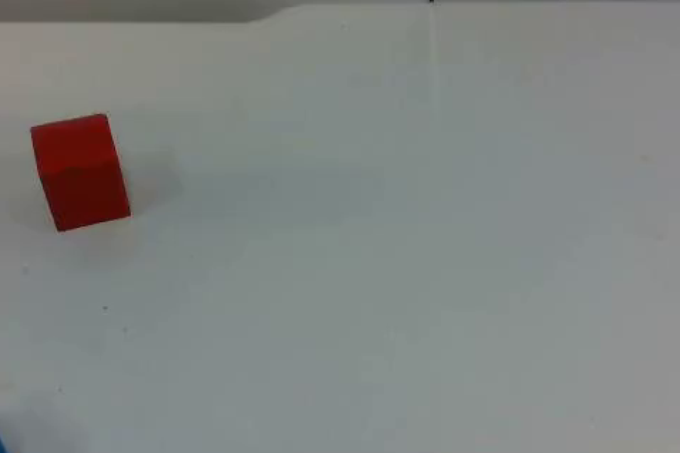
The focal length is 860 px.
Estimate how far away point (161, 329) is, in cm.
50.9
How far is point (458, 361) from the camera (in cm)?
48.8
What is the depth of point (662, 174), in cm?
58.5
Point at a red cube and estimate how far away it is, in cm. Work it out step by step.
Pixel: (80, 170)
Edges: (67, 120), (92, 222)
Size in pixels = √((92 − 67)² + (222 − 120)²) = 105 px
Actual size ≈ 6.6 cm
Depth = focal length × actual size ÷ size in pixels = 860 × 6.6 ÷ 105 = 54.1 cm
